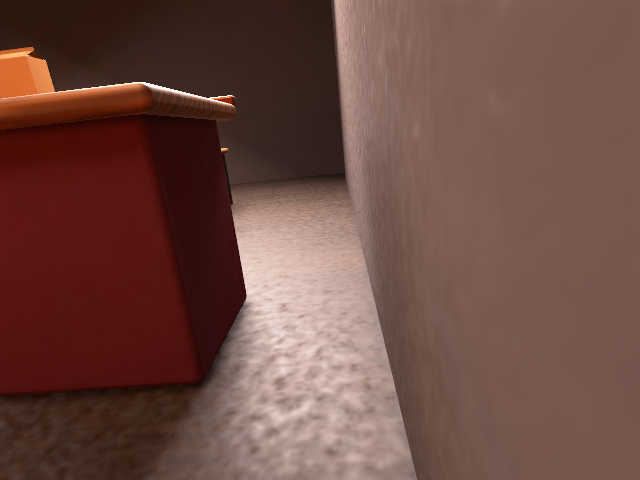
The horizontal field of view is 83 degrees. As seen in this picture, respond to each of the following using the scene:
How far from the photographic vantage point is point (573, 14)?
192 millimetres

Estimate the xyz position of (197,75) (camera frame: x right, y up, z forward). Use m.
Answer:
(-2.383, 3.201, 7.061)

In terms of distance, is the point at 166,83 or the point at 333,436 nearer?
the point at 333,436

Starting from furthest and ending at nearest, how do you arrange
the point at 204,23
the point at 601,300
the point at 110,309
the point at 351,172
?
the point at 204,23
the point at 351,172
the point at 110,309
the point at 601,300

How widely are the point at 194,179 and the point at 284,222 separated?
7.675ft

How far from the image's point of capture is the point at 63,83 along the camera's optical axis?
7194mm

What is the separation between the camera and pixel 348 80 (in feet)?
8.255

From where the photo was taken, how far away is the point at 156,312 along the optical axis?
4.182 ft

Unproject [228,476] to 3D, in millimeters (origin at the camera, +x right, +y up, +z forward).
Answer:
(-248, -641, 983)

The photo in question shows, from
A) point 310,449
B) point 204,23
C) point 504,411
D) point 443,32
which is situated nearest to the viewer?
point 504,411

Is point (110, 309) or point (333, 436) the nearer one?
point (333, 436)

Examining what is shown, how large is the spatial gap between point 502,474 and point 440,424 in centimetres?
26.2

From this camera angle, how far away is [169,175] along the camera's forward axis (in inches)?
48.55

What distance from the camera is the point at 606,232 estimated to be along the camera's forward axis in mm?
182

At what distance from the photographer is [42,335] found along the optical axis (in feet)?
4.328

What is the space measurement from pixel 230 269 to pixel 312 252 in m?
1.024

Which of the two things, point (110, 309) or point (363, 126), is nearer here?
point (110, 309)

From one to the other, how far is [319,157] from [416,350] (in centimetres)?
694.3

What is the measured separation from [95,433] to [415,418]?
1.036 meters

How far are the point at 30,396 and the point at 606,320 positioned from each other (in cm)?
185.4

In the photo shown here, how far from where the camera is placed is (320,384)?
130.2cm

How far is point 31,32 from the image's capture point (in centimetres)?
694.7

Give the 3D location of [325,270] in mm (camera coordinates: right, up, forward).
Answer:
(36, -198, 2360)
